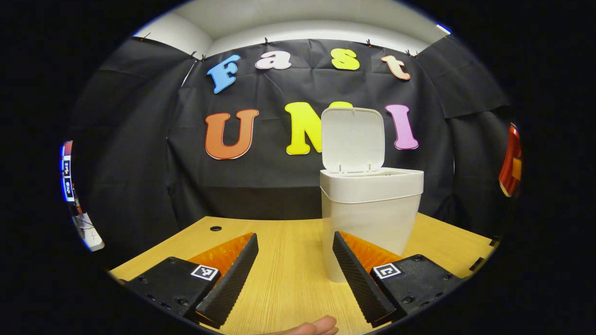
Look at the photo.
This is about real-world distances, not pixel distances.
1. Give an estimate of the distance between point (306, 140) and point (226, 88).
21.8 inches
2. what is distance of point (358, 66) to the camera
28.3 inches
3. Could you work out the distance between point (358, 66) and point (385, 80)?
7.5 inches
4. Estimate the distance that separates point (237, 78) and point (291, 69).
12.1 inches
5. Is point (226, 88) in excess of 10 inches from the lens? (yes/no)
yes
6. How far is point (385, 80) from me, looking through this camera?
27.1 inches
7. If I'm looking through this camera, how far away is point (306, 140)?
27.1 inches
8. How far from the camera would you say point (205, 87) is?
25.9 inches
